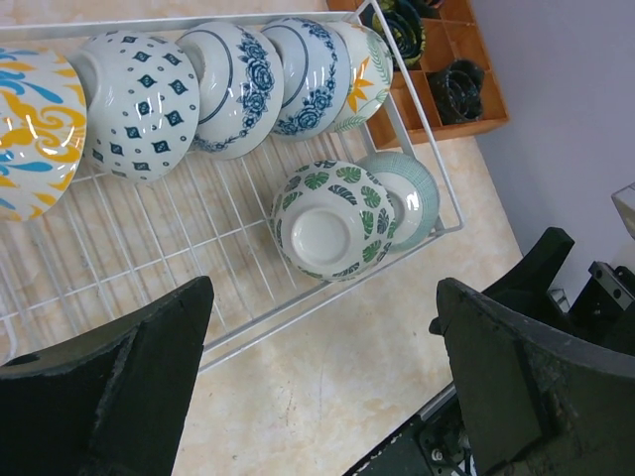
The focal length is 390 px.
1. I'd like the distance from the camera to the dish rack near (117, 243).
35.7 cm.
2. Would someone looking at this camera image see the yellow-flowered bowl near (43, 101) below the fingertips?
No.
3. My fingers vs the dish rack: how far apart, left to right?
19.3 cm left.
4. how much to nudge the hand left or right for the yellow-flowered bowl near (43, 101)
17.1 cm left.
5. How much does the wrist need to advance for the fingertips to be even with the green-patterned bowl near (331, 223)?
13.9 cm.
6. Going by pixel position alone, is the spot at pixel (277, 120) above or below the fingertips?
Above.
